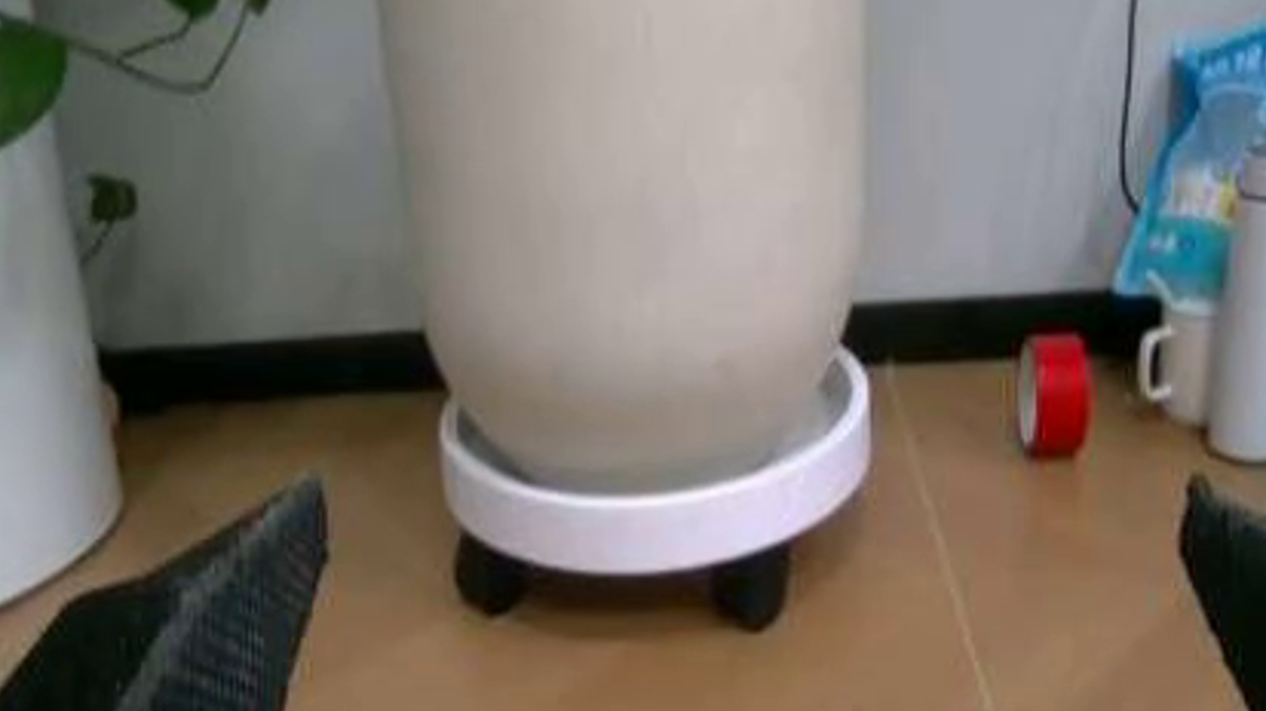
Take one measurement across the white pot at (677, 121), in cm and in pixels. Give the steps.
Actual size ~ 34.7 cm
Opposite edges: (396, 121), (859, 121)
Size in pixels = 859 - 396 = 463 px
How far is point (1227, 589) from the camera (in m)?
0.115
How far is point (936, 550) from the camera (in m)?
0.878
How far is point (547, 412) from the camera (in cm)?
74.0
